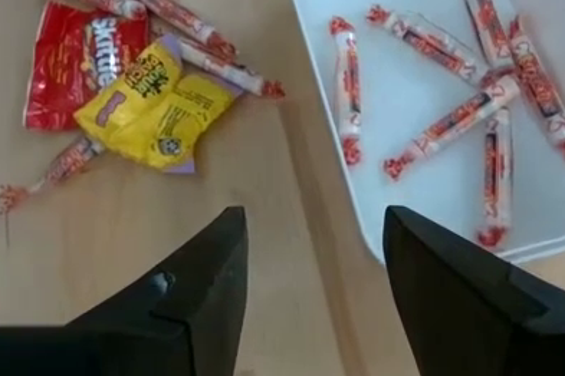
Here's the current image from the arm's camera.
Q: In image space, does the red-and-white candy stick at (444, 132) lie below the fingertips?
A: No
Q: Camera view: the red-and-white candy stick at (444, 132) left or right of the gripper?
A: Right
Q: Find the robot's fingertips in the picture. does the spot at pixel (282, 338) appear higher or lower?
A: Lower
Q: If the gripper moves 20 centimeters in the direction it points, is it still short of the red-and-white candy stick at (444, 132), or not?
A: No
